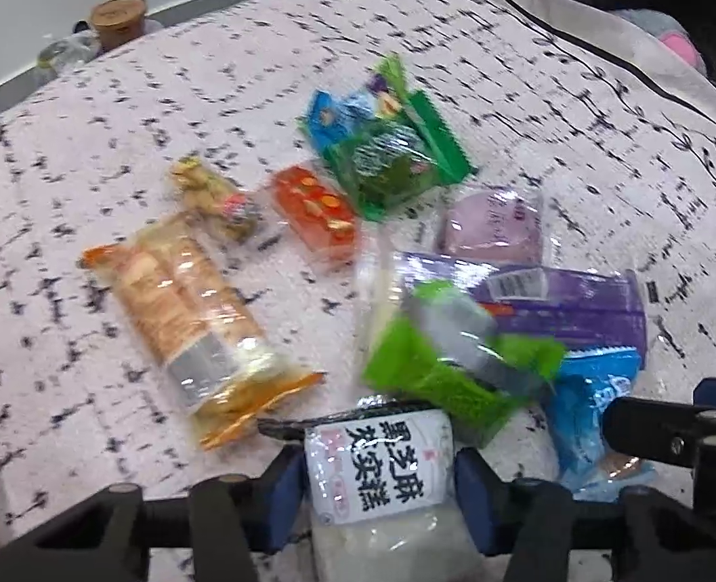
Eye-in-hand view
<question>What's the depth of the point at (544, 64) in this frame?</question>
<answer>Approximately 302 mm</answer>
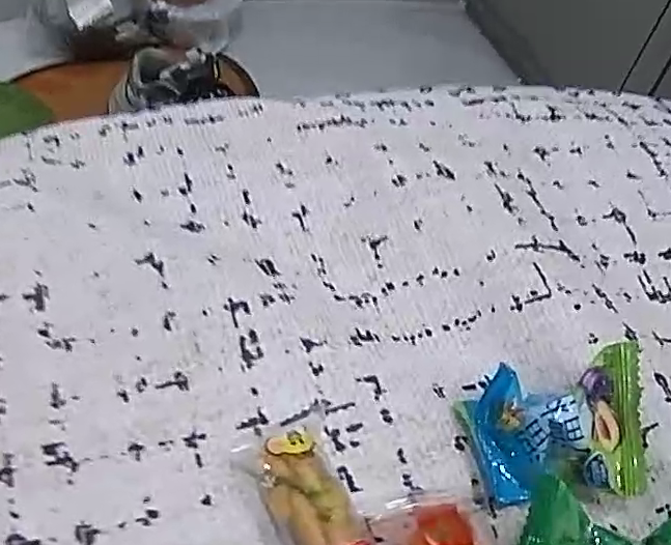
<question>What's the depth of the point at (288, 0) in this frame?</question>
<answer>Approximately 1333 mm</answer>
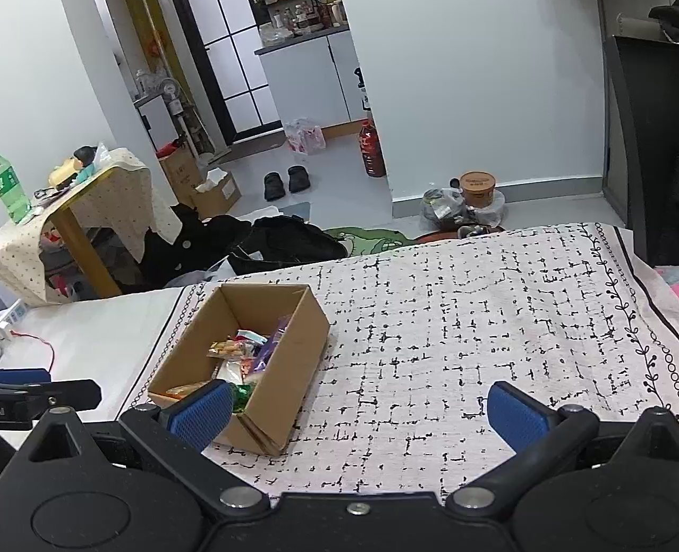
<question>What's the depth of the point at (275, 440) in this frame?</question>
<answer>Approximately 407 mm</answer>
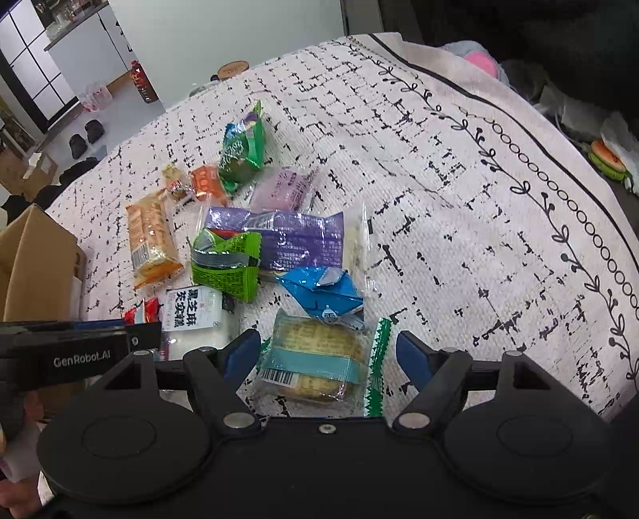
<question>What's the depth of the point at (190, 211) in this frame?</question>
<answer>Approximately 254 mm</answer>
